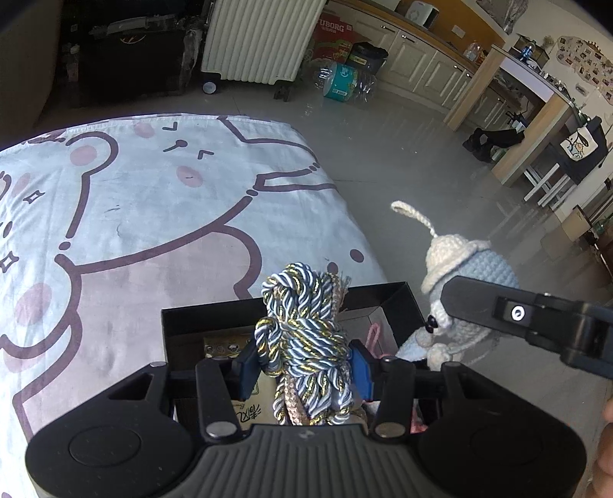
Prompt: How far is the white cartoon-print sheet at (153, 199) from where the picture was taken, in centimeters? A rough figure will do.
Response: Approx. 28 centimeters

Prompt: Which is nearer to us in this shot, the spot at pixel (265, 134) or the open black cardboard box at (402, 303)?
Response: The open black cardboard box at (402, 303)

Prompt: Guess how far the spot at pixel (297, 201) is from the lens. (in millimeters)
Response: Approx. 347 millimeters

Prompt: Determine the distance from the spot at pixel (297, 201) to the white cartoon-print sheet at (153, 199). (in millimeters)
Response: Approx. 173 millimeters

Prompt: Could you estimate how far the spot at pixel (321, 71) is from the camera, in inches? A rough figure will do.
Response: Approx. 38 inches

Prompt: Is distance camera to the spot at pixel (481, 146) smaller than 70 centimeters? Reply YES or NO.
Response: NO

